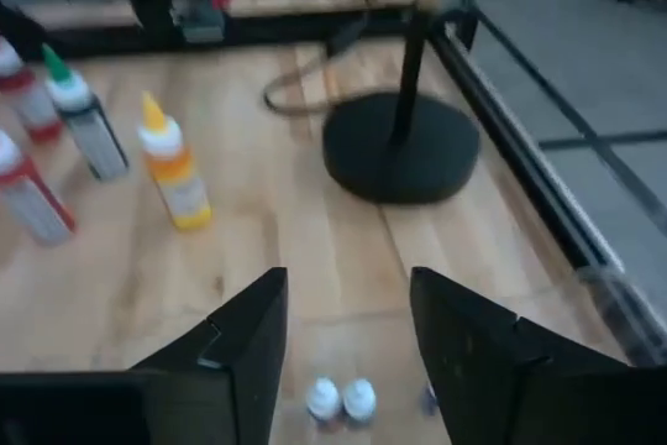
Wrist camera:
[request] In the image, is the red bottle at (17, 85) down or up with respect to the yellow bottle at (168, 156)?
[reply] up
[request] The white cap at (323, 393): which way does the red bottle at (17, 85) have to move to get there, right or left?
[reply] right
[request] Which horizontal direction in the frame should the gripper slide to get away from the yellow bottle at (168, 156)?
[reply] right
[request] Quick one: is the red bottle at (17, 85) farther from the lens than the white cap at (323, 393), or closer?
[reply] farther
